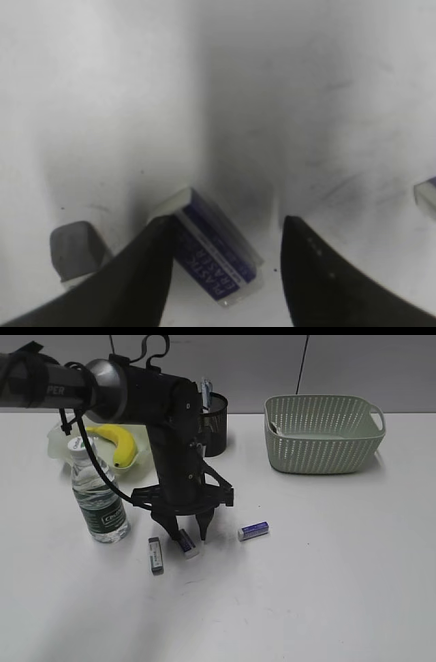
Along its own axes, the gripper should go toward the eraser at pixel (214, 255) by 0.4 centimeters to the left and 0.7 centimeters down.
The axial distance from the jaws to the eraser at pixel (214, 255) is 0.6 centimeters.
